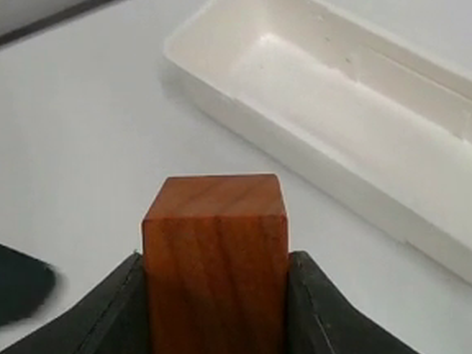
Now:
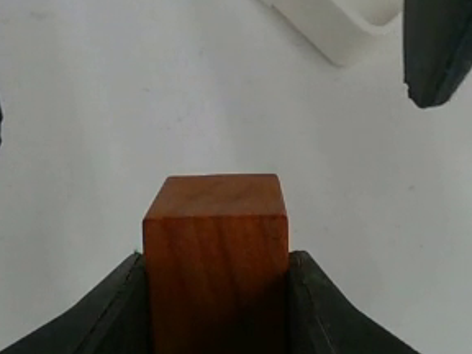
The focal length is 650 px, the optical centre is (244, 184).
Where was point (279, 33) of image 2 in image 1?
[418, 270]
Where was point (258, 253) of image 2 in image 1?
moved
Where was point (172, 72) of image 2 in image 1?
hidden
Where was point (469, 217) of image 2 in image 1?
out of view
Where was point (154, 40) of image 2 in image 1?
hidden
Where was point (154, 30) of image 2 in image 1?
hidden
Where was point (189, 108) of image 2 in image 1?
out of view
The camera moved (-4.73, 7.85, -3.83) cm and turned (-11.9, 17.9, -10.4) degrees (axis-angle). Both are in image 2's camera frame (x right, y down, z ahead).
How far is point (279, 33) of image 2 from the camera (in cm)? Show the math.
Match in image 1: (418, 270)
Lens distortion: small
Without the rotation = (418, 270) rotated by (11.9, -17.9, 10.4) degrees = (205, 144)
Parallax in y = 144 - 33 = 111 px
Pixels from centre = 144 - 184 = -40 px
Depth = (focal length · move down - pixels from centre · move ahead) / parallax = (650 · 7.85 - (-40) · (-3.83)) / 111 = (5102.5 - 153.2) / 111 = 4949.3 / 111 = 44.6 cm
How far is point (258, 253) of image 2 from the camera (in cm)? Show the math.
Match in image 1: it moved, so can't triangulate
Estimated depth ≈ 13.4 cm
